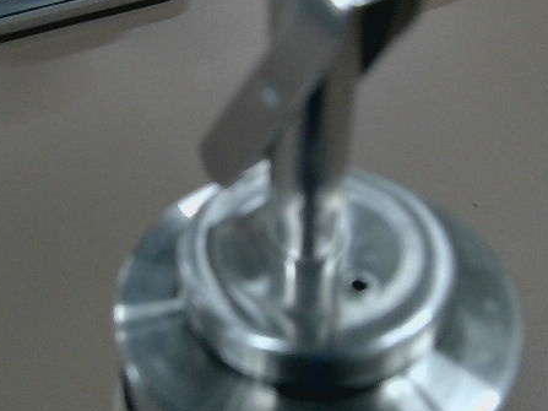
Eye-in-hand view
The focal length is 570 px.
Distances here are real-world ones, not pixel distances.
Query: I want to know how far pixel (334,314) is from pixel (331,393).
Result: About 1.5 centimetres.
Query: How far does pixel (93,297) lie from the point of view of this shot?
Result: Looks like 28.2 centimetres.
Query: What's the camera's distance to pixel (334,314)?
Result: The depth is 10.8 centimetres.
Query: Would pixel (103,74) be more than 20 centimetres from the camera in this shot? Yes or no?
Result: yes
